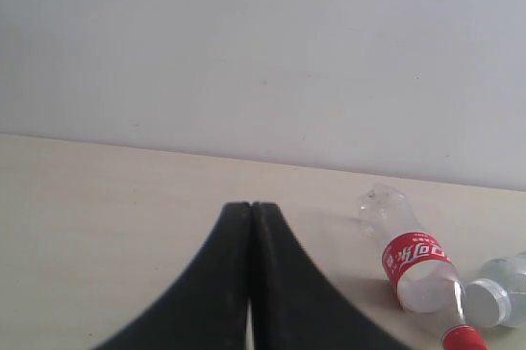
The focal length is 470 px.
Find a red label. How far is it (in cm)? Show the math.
Pixel: (413, 248)
Endpoints: (383, 268), (437, 243)
Size in pixels = sqrt((437 - 383)^2 + (268 - 243)^2) = 60 px
Real size ≈ 5.7 cm
Distance = focal length * real size / size in pixels = 470 * 5.7 / 60 = 44.6 cm
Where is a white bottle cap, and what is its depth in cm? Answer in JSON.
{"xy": [488, 303], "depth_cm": 43.2}
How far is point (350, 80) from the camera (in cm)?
69.5
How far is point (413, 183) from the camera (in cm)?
74.8
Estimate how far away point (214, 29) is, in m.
0.64
